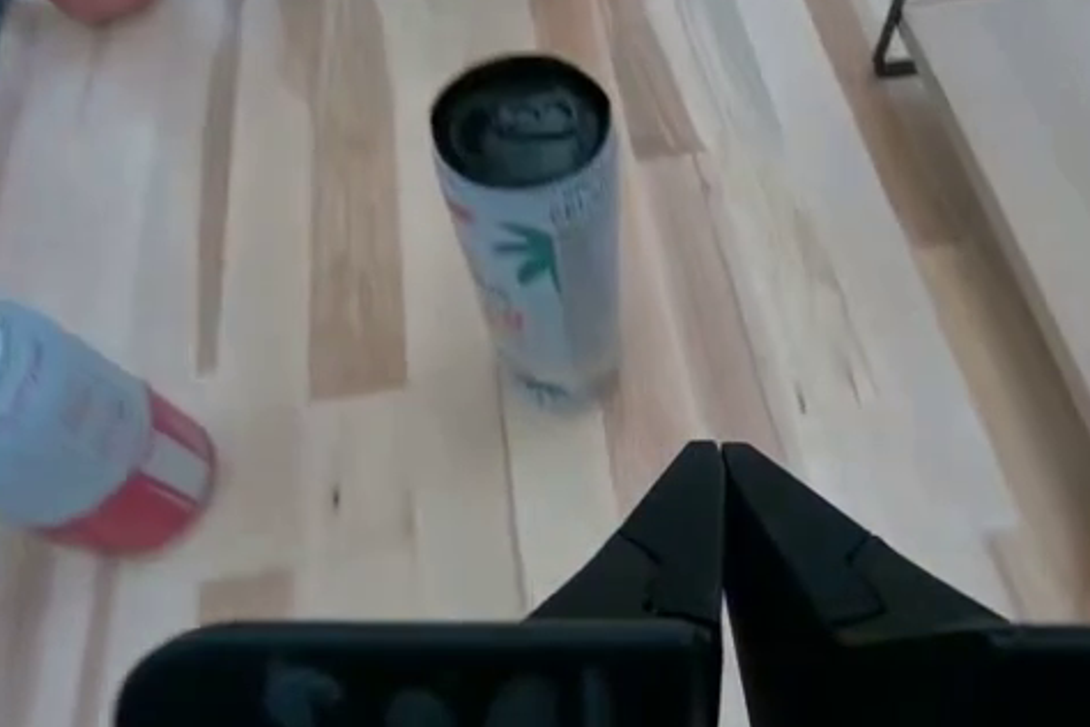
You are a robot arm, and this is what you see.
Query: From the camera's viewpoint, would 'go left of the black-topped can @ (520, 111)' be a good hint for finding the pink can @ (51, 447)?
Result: Yes
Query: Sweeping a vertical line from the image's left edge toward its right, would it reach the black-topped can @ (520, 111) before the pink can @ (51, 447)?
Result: No
